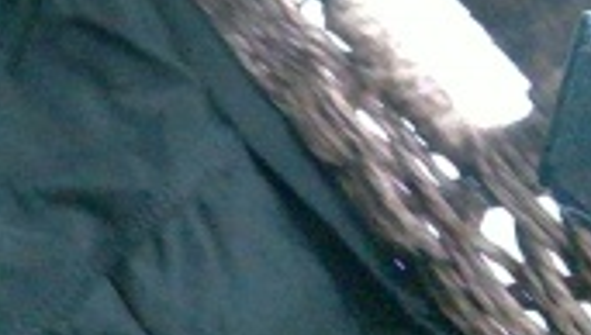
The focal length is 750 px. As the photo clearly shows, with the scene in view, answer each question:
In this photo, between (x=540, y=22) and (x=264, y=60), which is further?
(x=264, y=60)

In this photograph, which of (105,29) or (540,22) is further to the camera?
(105,29)

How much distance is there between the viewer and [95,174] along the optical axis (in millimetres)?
171

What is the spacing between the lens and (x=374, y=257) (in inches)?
7.29

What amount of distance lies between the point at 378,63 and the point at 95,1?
6.8 cm

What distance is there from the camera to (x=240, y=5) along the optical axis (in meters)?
0.169

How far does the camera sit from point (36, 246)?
16.5cm

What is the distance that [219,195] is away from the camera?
0.178 metres

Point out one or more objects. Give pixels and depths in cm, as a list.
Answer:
- dark cloth (46, 264): 16.6 cm

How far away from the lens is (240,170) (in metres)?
0.180

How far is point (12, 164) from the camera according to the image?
6.57 inches

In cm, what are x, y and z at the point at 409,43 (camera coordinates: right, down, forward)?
(2.1, -2.5, 15.4)

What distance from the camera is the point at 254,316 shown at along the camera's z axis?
7.03 inches

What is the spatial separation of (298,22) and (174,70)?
0.107 feet

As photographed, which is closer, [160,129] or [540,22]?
[540,22]

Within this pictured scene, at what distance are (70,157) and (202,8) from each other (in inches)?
1.86

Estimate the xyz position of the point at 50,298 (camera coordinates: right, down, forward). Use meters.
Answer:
(-0.055, 0.030, 0.165)

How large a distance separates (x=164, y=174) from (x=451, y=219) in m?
0.063
